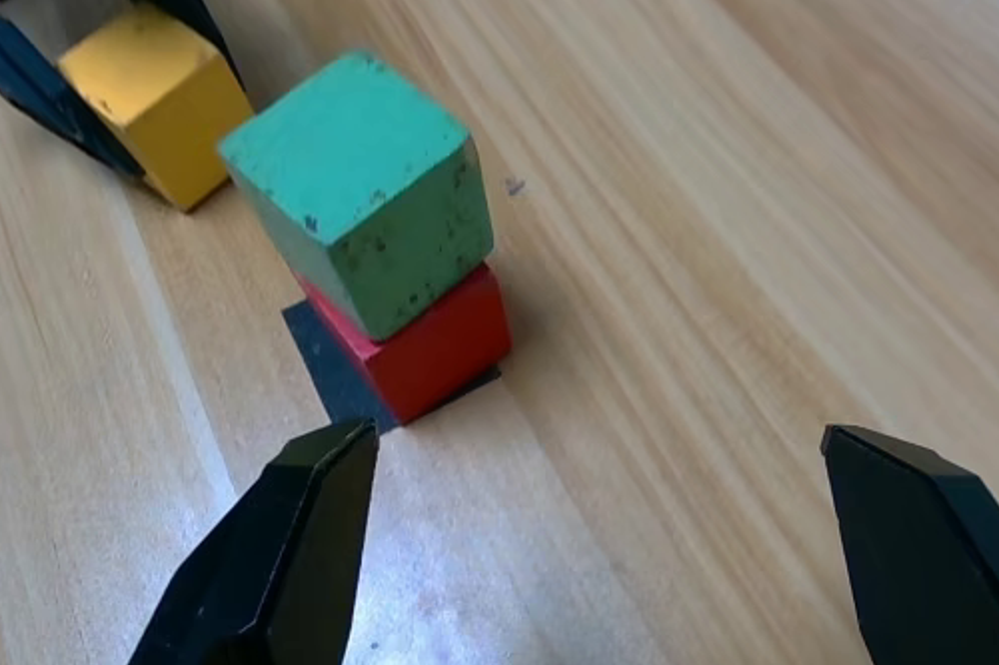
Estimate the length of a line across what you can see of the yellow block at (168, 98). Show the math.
Actual size ≈ 4.0 cm
Edge pixels: (119, 138), (222, 57)
Apparent size = √((222 − 119)² + (138 − 57)²) = 131 px
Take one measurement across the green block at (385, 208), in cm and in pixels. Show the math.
Actual size ≈ 5.7 cm
Edge pixels: (300, 87), (445, 293)
Apparent size = √((445 − 300)² + (293 − 87)²) = 252 px
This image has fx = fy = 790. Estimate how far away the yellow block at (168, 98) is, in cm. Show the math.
Depth = focal length × actual size / apparent size = 790 × 4.0 / 131 = 24.1 cm
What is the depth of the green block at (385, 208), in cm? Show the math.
Depth = focal length × actual size / apparent size = 790 × 5.7 / 252 = 17.9 cm
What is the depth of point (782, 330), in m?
0.227
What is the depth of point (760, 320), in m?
0.229
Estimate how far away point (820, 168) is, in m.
0.252
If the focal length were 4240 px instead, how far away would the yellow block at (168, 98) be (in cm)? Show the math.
Depth = focal length × actual size / apparent size = 4240 × 4.0 / 131 = 129.5 cm
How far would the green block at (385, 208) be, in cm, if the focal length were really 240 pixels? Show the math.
Depth = focal length × actual size / apparent size = 240 × 5.7 / 252 = 5.4 cm
